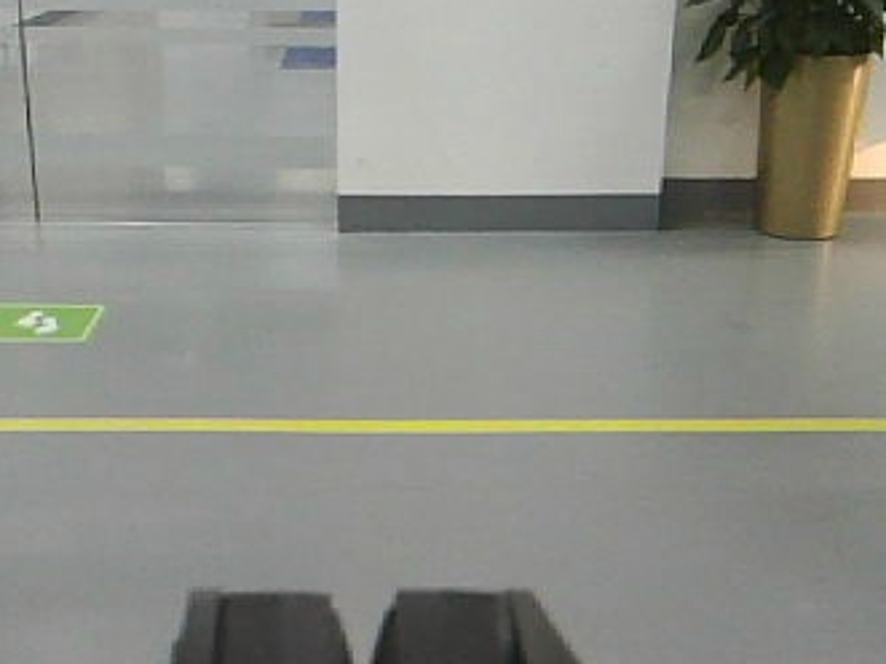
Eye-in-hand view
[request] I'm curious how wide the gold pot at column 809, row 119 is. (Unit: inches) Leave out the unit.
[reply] 9.8
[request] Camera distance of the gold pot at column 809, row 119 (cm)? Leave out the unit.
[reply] 370.2
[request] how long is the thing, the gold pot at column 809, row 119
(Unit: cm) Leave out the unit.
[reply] 52.4
